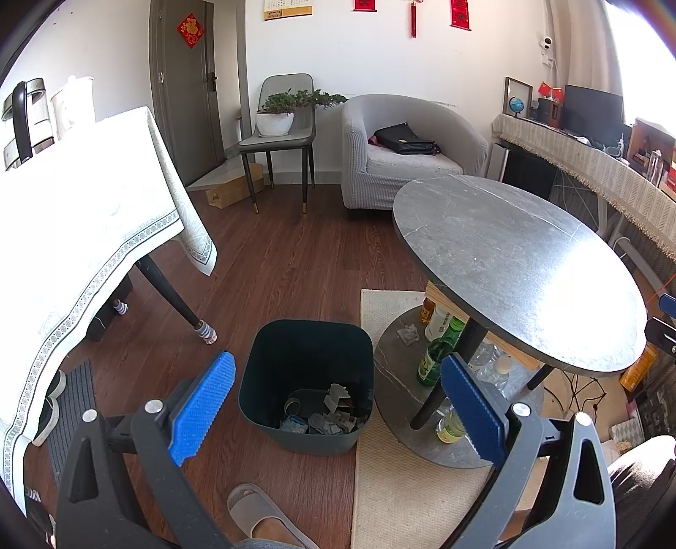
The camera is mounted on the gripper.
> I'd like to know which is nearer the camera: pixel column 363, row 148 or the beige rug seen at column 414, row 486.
beige rug seen at column 414, row 486
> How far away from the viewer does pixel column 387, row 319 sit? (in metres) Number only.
0.854
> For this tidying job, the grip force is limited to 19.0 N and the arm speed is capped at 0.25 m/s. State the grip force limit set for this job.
The grip force limit is 19.0 N.
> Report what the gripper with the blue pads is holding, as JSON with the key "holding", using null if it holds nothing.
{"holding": null}
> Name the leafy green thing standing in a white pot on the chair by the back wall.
It is a potted plant.
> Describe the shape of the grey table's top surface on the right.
The grey table's top is round.
